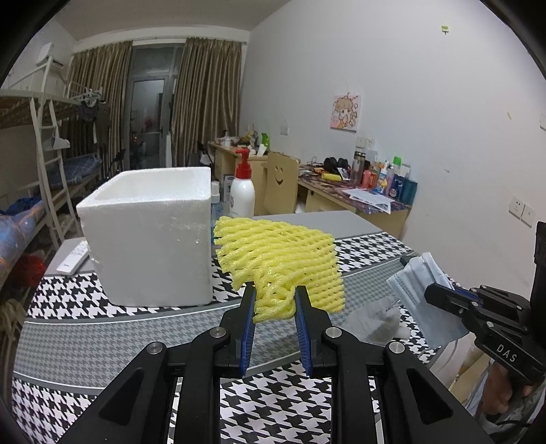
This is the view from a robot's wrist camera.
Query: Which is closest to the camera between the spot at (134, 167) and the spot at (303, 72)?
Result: The spot at (303, 72), it seems.
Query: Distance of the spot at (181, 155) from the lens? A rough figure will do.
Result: The spot at (181, 155) sits about 316 cm away.
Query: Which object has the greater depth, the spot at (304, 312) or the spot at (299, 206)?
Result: The spot at (299, 206).
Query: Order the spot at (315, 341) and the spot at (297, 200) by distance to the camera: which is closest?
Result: The closer one is the spot at (315, 341).
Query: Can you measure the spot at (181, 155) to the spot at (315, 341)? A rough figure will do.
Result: Looks like 377 cm.
